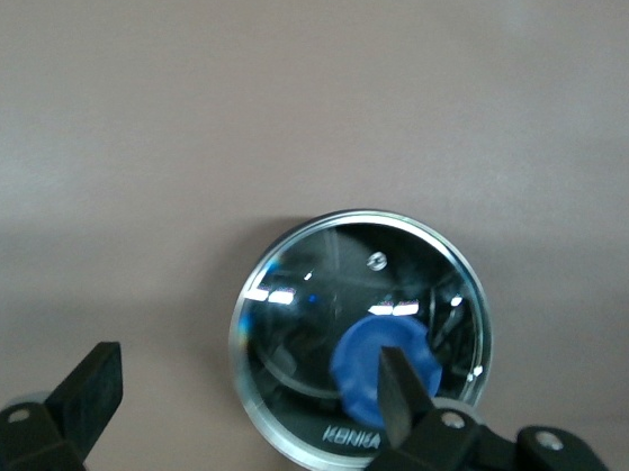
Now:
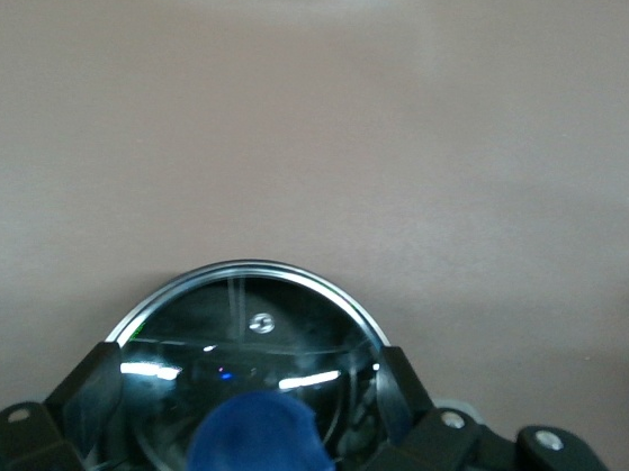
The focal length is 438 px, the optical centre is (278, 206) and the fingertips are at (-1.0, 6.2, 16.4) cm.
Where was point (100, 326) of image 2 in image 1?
[231, 262]
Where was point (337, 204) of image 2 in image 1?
[424, 156]
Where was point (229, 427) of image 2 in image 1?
[360, 344]
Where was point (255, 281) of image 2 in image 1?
[359, 226]
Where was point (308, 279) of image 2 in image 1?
[410, 225]
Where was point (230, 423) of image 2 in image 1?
[360, 341]
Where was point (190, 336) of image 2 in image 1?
[312, 271]
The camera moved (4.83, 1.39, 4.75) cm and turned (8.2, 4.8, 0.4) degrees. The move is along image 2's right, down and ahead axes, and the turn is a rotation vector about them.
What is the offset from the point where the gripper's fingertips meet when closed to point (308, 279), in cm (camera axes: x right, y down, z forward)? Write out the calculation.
Same point in image 1: (410, 225)
Lens distortion: small
With the camera's turn undone = (410, 225) rotated by (-8.2, -4.8, -0.4) degrees = (373, 287)
Parallax in x = 373 - 308 = 65 px
Pixels from centre = 373 - 278 = 95 px
Depth = (focal length * move right - pixels from centre * move ahead) / parallax = (438 * 4.83 - 95 * 4.75) / 65 = (2115.54 - 451.25) / 65 = 1664.29 / 65 = 25.6 cm
Right of the camera = (x - centre x) * depth / focal length = (308 - 278) * 25.6 / 438 = 1.8 cm
Down from the camera = (y - centre y) * depth / focal length = (279 - 206) * 25.6 / 438 = 4.3 cm
From the fingertips = (right, down, depth) - fingertips = (1.8, 4.3, 25.6) - (-1.0, 6.2, 16.4) = (2.8, -1.9, 9.2) cm
Is that point where the fingertips would close? no
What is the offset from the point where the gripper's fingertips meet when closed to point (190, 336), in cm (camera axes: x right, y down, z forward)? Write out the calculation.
Same point in image 1: (312, 271)
Lens distortion: small
With the camera's turn undone = (312, 271) rotated by (-8.2, -4.8, -0.4) degrees = (276, 337)
Parallax in x = 276 - 190 = 86 px
Pixels from centre = 276 - 278 = -2 px
Depth = (focal length * move right - pixels from centre * move ahead) / parallax = (438 * 4.83 - (-2) * 4.75) / 86 = (2115.54 - (-9.5)) / 86 = 2125.04 / 86 = 24.7 cm
Right of the camera = (x - centre x) * depth / focal length = (190 - 278) * 24.7 / 438 = -5.0 cm
Down from the camera = (y - centre y) * depth / focal length = (336 - 206) * 24.7 / 438 = 7.3 cm
From the fingertips = (right, down, depth) - fingertips = (-5.0, 7.3, 24.7) - (-1.0, 6.2, 16.4) = (-4.0, 1.1, 8.3) cm
Is that point where the fingertips would close? no
